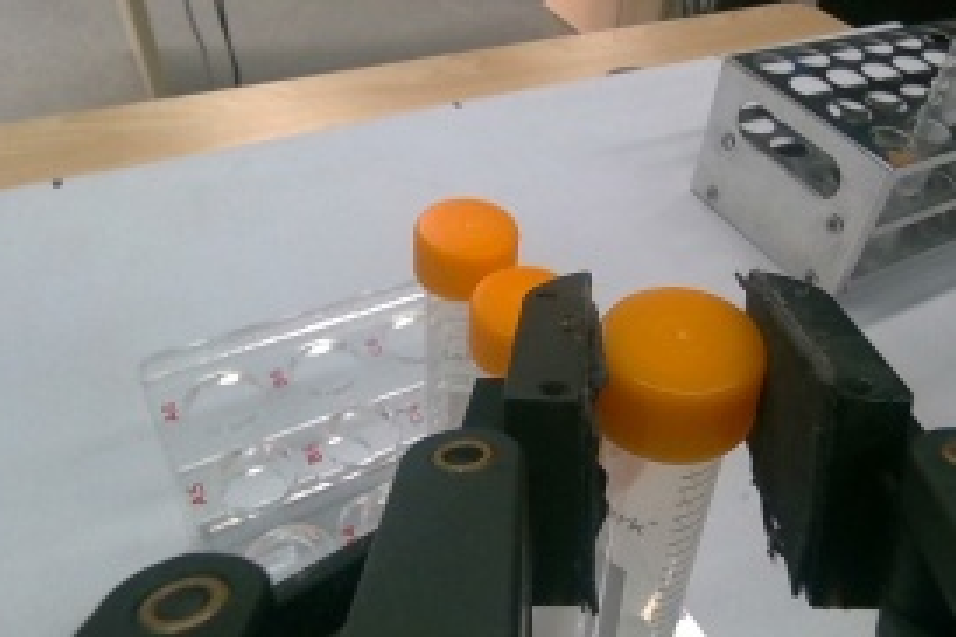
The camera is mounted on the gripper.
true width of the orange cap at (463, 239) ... 20 mm
